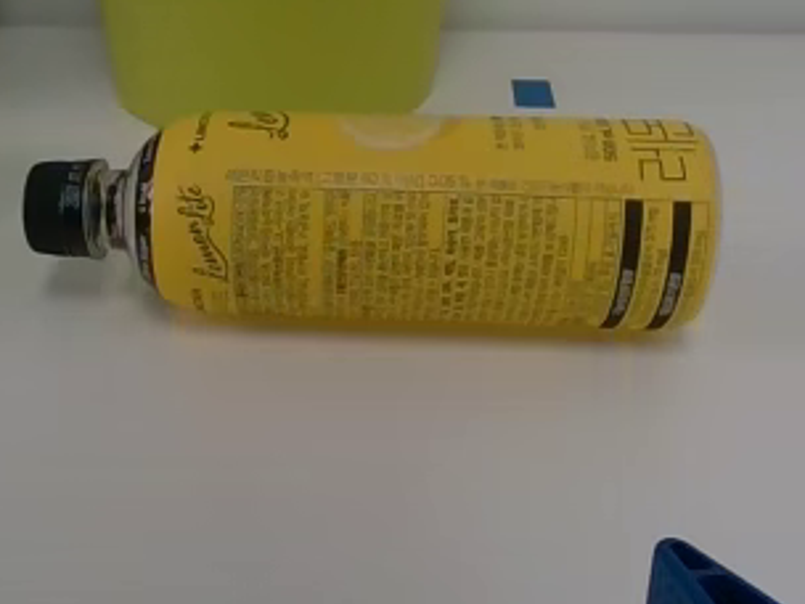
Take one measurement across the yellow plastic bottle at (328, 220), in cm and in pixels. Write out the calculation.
Physical span ≈ 20.5 cm
Opposite edges: (24, 212), (717, 231)
Span in pixels = √((717 − 24)² + (231 − 212)²) = 693 px
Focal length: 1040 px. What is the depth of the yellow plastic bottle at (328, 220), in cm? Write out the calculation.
Depth = focal length × physical span / span in pixels = 1040 × 20.5 / 693 = 30.8 cm
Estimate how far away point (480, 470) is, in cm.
27.5
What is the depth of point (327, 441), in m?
0.285
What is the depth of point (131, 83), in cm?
48.7
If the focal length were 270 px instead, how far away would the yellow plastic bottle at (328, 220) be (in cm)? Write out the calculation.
Depth = focal length × physical span / span in pixels = 270 × 20.5 / 693 = 8.0 cm
